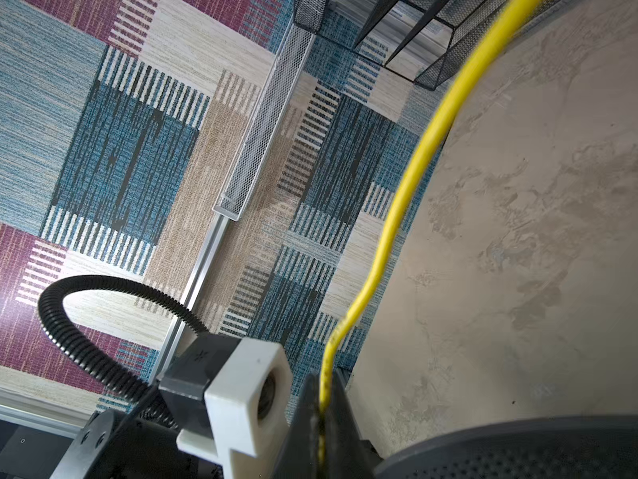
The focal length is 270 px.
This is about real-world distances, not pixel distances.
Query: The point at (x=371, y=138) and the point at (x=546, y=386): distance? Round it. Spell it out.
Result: Fifty-three centimetres
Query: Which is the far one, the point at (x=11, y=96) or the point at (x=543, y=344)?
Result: The point at (x=11, y=96)
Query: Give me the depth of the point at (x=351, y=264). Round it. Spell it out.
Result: Sixty-seven centimetres
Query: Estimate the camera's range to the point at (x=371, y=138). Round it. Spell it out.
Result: Sixty-four centimetres
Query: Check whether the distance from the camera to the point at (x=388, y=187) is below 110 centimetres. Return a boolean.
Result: True
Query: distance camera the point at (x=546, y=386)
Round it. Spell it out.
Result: Twenty-four centimetres
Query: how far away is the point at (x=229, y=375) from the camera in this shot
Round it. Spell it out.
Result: Eleven centimetres
